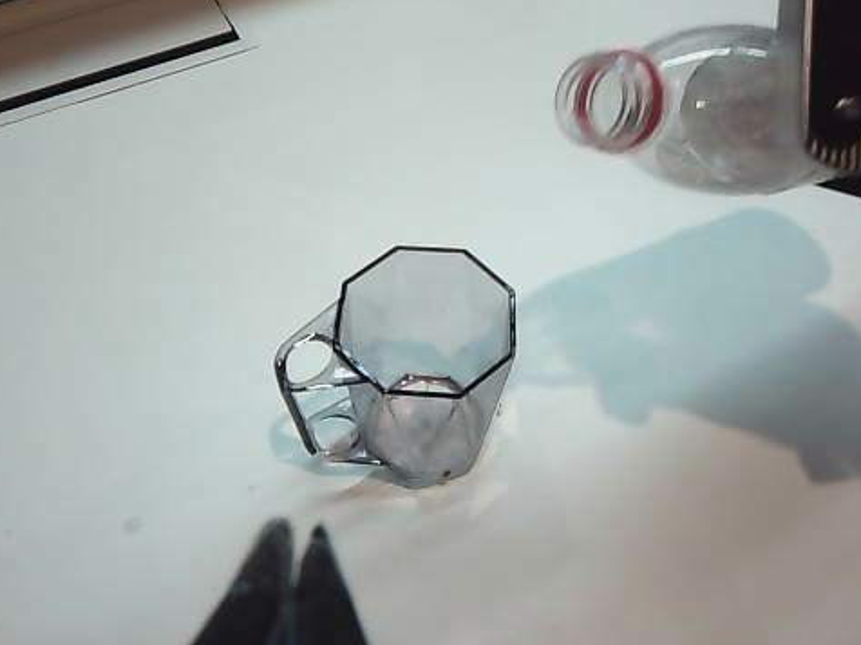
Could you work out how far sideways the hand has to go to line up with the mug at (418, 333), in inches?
1.1 in right
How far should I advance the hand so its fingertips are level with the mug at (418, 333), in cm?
about 28.4 cm
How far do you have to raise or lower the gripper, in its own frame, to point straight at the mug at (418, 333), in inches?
7.0 in down
